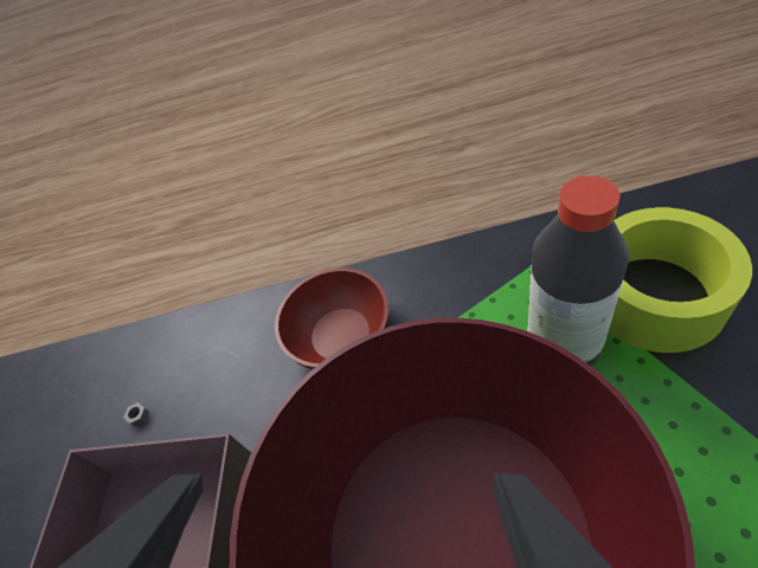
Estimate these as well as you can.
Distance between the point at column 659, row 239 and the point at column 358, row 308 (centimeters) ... 25.1
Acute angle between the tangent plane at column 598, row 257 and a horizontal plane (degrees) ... 65
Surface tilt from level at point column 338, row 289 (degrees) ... 56
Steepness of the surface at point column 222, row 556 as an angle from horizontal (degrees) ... 90
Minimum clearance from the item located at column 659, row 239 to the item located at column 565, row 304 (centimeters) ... 0.5
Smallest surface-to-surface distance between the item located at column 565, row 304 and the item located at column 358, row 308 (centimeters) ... 10.7
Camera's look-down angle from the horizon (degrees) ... 52
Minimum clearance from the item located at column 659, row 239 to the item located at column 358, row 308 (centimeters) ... 15.8
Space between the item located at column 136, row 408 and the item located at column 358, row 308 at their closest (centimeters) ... 12.9
